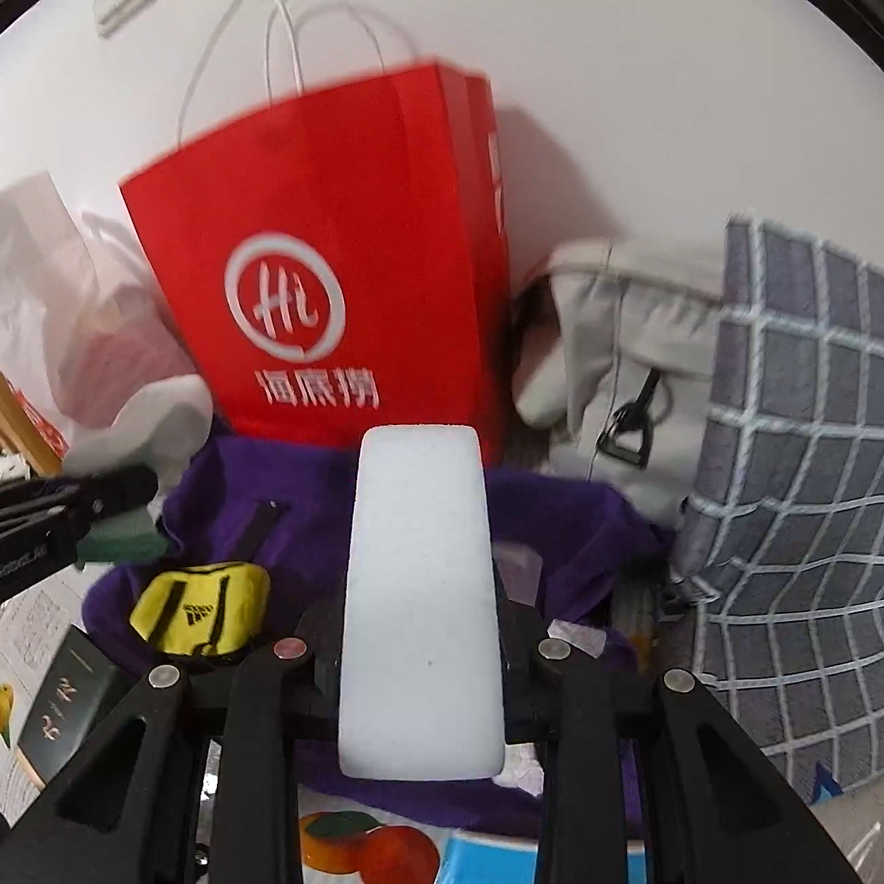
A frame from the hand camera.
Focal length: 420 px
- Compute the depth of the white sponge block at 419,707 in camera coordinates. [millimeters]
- 67 millimeters.
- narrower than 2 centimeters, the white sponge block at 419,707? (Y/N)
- N.
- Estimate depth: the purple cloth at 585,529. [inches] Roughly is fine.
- 9 inches.
